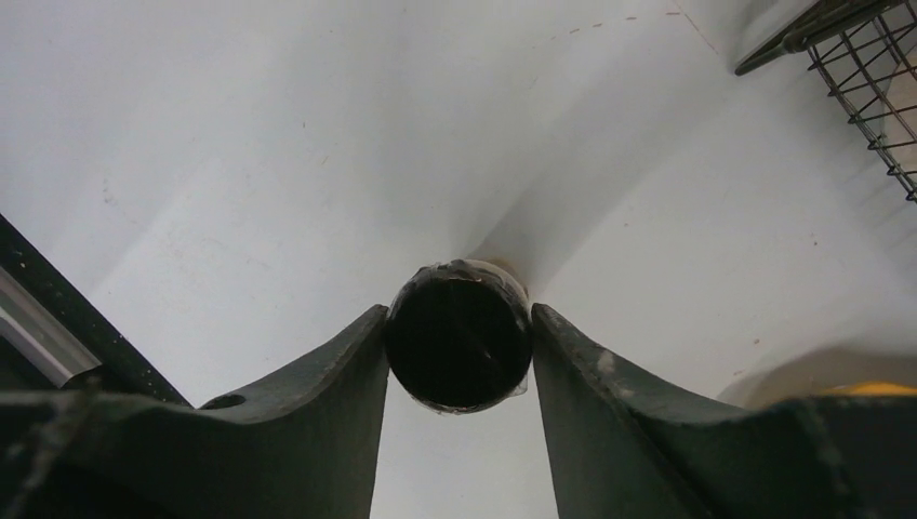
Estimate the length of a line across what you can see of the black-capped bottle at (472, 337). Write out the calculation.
Actual size ≈ 3.9 cm
Opposite edges: (384, 337), (531, 337)
Apparent size = 531 - 384 = 147 px
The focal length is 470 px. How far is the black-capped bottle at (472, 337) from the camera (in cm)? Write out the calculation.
Distance from the camera = focal length × actual size / apparent size = 470 × 3.9 / 147 = 12.5 cm
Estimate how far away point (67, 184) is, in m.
0.230
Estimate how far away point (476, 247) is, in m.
0.228
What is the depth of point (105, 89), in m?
0.225
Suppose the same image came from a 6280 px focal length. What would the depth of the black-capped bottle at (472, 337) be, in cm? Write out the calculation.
Distance from the camera = focal length × actual size / apparent size = 6280 × 3.9 / 147 = 166.6 cm
